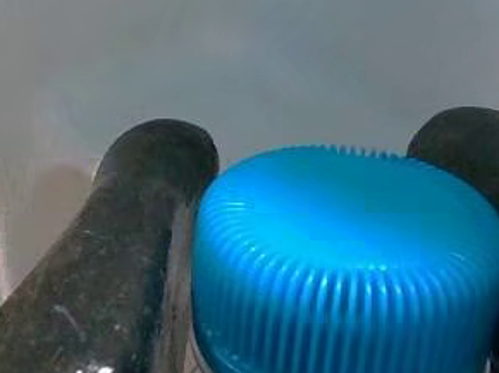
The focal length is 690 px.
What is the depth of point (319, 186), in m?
0.07
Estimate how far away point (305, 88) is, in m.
0.19
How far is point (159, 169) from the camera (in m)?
0.08
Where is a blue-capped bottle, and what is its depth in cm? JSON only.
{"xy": [351, 269], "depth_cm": 5.9}
